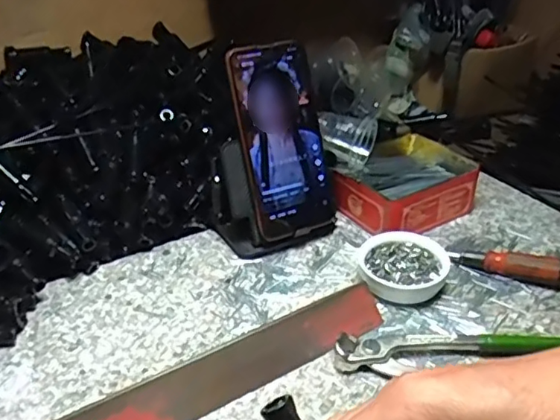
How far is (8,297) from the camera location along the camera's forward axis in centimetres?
45.5

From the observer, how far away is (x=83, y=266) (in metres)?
0.504

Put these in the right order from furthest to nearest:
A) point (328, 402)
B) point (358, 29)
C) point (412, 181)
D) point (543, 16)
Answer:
1. point (543, 16)
2. point (358, 29)
3. point (412, 181)
4. point (328, 402)

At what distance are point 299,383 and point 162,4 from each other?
496 mm

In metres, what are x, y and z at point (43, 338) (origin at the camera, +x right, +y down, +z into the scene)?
(-0.181, 0.098, 0.443)

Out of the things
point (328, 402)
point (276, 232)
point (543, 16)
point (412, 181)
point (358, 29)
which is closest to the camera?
point (328, 402)

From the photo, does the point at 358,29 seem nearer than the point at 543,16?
Yes

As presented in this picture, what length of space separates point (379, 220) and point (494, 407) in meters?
0.335

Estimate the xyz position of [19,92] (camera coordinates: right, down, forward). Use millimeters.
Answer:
(-246, -111, 548)

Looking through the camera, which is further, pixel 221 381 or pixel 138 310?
pixel 138 310

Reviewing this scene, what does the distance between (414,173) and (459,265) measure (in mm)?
131

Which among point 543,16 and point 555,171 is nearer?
point 555,171

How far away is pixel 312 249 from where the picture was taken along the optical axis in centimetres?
53.4

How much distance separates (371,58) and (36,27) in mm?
450

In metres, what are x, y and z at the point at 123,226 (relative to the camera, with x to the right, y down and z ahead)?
(-0.142, 0.015, 0.527)

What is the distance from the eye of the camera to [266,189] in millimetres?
509

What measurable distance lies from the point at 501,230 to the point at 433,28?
333 millimetres

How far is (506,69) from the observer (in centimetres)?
74.5

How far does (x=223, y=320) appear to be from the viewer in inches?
17.97

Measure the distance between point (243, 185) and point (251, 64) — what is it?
10.4 cm

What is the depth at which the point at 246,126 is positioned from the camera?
1.652ft

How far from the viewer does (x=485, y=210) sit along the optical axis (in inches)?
23.23

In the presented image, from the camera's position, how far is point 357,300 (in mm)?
452
